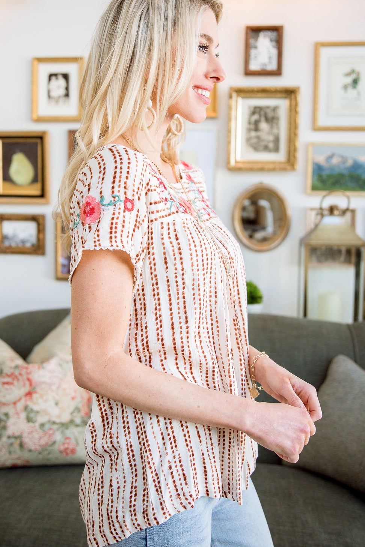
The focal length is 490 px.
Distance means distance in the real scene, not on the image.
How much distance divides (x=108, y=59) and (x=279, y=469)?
1.49 metres

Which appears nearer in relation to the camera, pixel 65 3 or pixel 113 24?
pixel 113 24

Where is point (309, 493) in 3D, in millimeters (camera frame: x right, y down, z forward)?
(405, 698, 1564)

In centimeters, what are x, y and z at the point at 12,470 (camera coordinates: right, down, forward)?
(-60, 69, 172)

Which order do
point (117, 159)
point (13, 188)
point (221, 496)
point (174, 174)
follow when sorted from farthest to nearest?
point (13, 188) > point (174, 174) > point (221, 496) > point (117, 159)

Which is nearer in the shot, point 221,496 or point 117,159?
point 117,159

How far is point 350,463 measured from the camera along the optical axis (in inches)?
61.8

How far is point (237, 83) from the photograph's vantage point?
2.28 m

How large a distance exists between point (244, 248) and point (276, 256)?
156 millimetres

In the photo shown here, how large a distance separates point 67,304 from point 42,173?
66 cm

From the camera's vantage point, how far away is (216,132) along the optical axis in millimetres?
2312

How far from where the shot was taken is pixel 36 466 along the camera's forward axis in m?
1.74

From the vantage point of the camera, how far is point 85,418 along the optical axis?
177 cm

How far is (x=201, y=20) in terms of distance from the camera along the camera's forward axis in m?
0.86

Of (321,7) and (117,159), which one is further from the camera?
(321,7)

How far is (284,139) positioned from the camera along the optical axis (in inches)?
89.1

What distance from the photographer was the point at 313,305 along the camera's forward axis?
2163 millimetres

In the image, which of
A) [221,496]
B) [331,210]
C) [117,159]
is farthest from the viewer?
[331,210]

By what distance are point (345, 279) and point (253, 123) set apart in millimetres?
824

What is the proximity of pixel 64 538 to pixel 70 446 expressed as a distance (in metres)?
0.36

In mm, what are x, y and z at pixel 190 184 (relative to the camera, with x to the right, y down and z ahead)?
(19, -197, 1085)

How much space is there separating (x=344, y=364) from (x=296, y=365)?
0.62 feet

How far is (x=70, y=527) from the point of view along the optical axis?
1.41 m
